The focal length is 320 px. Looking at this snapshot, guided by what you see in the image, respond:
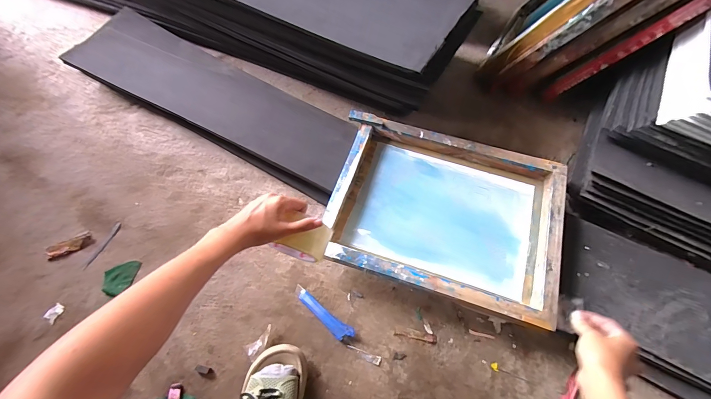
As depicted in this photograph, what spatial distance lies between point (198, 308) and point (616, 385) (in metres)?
0.657

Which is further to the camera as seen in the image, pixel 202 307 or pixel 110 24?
pixel 110 24

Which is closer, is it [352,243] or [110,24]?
[352,243]

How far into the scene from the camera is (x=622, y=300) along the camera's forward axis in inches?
23.47

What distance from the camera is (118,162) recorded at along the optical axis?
78.0cm

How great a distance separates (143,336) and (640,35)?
3.323 feet

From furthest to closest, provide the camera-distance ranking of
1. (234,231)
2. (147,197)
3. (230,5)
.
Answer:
(230,5), (147,197), (234,231)

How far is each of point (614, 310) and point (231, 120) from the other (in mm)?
896

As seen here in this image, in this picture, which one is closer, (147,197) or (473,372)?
(473,372)

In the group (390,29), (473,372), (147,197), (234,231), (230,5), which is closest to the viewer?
(234,231)

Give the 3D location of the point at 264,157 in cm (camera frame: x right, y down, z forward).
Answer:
(-22.2, -10.4, 78.1)

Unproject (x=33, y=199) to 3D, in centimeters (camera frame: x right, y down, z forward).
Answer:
(-74.9, 0.1, 74.1)

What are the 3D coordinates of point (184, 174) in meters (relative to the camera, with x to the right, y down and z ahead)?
(-0.415, -0.060, 0.774)

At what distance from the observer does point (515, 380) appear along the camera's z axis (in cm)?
58.4

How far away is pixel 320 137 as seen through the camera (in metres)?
0.782

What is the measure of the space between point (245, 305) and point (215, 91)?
1.718 ft

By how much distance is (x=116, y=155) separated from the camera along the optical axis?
785 millimetres

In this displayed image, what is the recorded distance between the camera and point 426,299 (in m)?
0.650

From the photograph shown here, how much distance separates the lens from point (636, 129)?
2.037 ft

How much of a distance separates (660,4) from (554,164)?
35.0 centimetres

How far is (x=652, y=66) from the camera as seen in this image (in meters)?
0.689

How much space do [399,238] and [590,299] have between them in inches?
14.70

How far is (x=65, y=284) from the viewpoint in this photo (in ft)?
2.075
